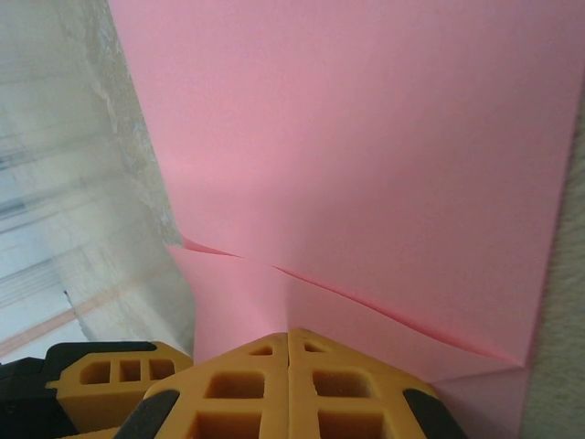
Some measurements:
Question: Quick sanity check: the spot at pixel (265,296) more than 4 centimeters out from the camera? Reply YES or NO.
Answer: YES

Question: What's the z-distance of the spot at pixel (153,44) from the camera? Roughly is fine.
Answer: 9 centimeters

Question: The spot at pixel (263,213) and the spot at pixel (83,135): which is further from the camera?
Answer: The spot at pixel (83,135)

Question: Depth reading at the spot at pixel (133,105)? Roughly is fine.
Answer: 11 centimeters

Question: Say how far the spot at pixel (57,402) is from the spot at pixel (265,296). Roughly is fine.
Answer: 9 centimeters

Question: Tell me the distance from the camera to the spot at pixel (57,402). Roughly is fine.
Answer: 12 centimeters

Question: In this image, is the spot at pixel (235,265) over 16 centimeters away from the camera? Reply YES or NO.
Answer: NO

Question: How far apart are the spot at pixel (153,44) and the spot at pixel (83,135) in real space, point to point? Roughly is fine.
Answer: 10 centimeters

